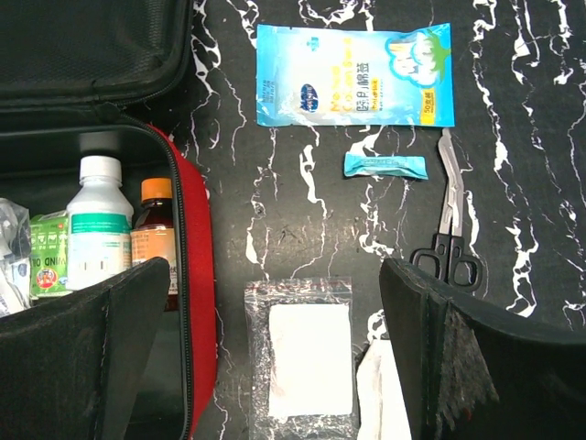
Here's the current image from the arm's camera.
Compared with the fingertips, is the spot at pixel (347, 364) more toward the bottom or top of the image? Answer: bottom
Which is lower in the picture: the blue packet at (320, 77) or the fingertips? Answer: the fingertips
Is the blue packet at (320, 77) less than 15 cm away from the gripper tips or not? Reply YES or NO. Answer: NO
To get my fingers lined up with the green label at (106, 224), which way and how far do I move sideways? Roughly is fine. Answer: 13 cm to the left
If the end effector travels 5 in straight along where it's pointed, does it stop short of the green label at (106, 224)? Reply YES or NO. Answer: NO
